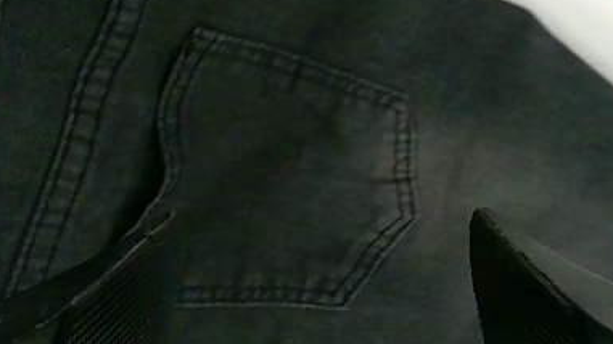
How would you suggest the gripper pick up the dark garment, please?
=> Pinch a fold of fabric gently, then lift slowly.
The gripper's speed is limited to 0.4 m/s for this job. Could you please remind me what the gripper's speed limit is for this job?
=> 0.4 m/s
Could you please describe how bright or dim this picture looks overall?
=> The picture is quite dim, with most of the view looking dark.
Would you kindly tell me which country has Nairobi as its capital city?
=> Nairobi is the capital city of Kenya.
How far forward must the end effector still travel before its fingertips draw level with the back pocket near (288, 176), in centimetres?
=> about 9.7 centimeters
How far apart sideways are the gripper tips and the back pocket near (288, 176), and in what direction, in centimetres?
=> left by 1.6 centimeters
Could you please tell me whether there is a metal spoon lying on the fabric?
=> No, there isn't.
